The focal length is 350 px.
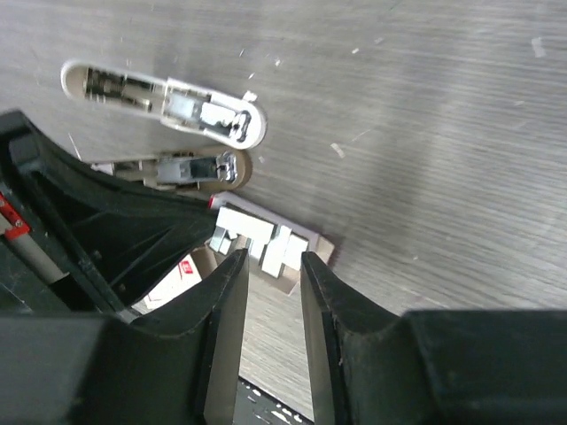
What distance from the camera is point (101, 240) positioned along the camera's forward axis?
17.0cm

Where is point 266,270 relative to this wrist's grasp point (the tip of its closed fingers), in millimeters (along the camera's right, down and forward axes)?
(-6, 17, 73)

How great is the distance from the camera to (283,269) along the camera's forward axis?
8.58 inches

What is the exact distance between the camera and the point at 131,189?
0.18 meters

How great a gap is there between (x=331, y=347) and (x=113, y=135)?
26.7 centimetres

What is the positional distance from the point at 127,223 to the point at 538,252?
0.20 m

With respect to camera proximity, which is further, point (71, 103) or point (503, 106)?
point (71, 103)

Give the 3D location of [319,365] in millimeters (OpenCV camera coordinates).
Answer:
(9, 33, 78)

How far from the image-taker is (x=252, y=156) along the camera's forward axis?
0.22m

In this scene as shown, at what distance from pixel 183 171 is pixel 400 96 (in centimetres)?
13.5

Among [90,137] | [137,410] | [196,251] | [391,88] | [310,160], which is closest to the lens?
[137,410]

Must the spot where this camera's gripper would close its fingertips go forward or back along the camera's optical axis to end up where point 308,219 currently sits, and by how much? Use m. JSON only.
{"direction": "forward", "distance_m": 0.057}

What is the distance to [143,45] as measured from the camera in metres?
0.24

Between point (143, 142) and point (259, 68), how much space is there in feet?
0.36

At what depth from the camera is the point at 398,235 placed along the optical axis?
183 millimetres

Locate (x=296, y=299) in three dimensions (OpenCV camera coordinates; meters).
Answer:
(0.011, 0.053, 0.221)

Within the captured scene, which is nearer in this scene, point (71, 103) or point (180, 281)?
point (180, 281)

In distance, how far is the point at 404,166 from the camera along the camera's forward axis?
176 millimetres

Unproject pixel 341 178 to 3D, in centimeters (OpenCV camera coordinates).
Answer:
(3.5, -2.1, 19.2)

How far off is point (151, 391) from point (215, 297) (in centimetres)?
4.5

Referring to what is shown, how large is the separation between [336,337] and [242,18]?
0.658 ft

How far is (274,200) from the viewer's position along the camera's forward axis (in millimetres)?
215

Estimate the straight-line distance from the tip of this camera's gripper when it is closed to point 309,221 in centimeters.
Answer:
6.2

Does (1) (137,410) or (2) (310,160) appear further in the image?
(2) (310,160)

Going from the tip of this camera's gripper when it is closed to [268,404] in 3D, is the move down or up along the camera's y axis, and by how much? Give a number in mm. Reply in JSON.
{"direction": "down", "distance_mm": 116}

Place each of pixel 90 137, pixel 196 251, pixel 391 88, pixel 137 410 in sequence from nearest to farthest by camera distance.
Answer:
pixel 137 410
pixel 391 88
pixel 196 251
pixel 90 137

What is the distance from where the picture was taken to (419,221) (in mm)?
177
